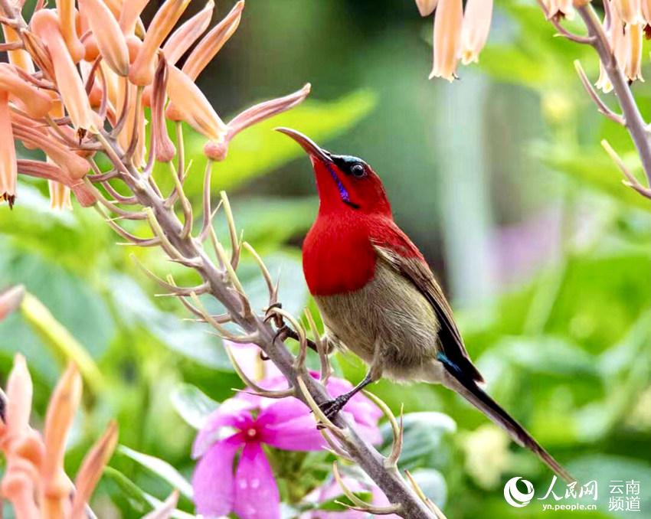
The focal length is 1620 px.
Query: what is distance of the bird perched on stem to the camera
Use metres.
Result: 0.480
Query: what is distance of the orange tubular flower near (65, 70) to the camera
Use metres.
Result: 0.350
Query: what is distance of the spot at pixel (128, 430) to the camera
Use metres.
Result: 0.579
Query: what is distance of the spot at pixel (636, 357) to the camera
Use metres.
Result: 0.613
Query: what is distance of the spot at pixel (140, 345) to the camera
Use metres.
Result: 0.610
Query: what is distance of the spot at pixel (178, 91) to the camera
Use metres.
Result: 0.374
